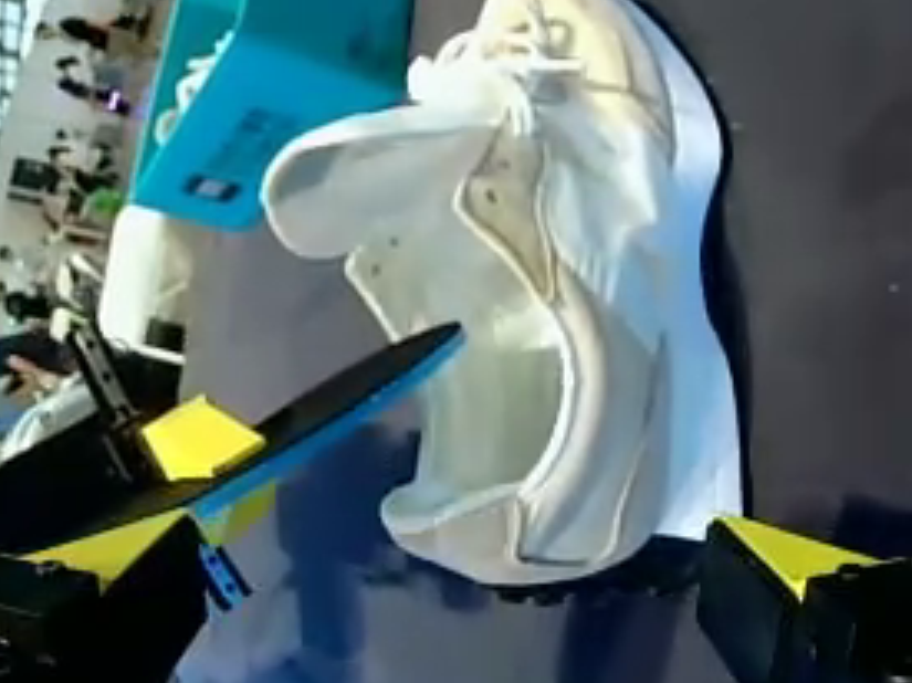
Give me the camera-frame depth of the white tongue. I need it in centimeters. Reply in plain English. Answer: 22 centimetres or so.
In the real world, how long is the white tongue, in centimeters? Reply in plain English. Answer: around 8 centimetres
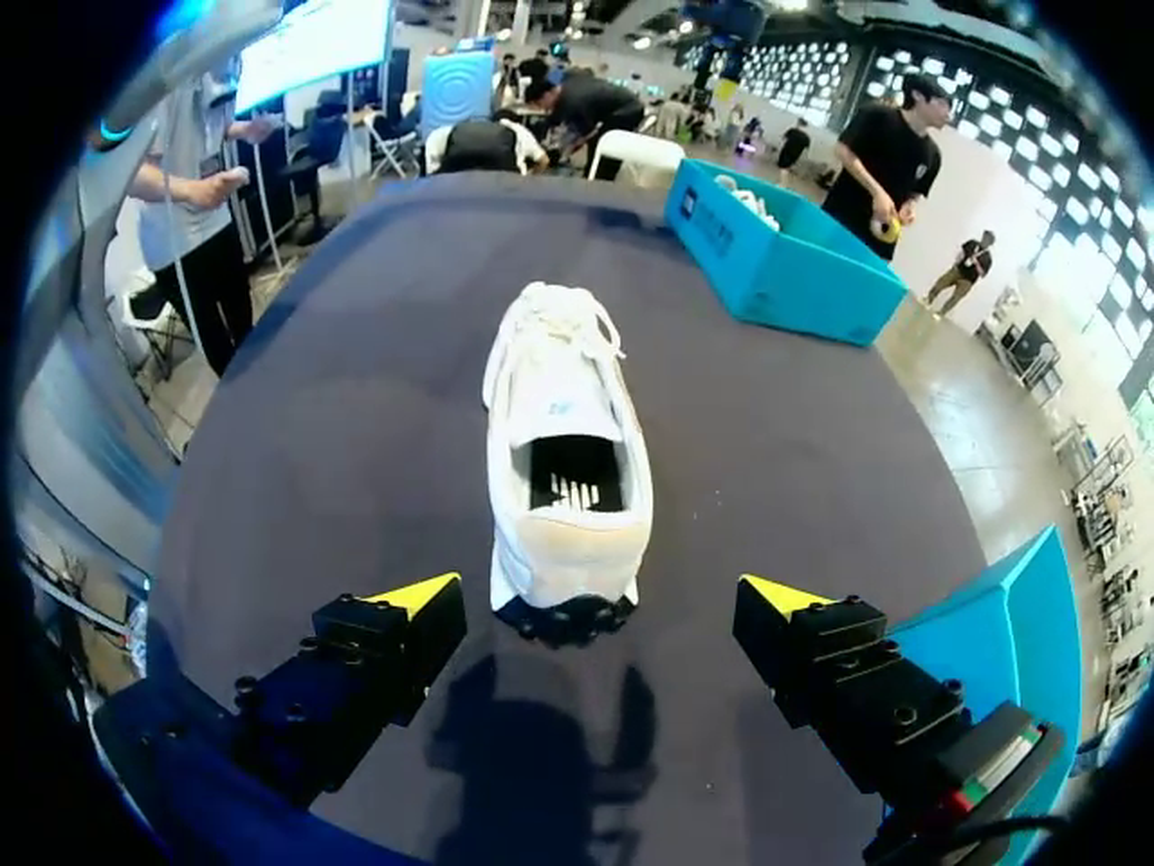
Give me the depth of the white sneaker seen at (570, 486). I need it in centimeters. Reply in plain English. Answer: 24 centimetres or so.
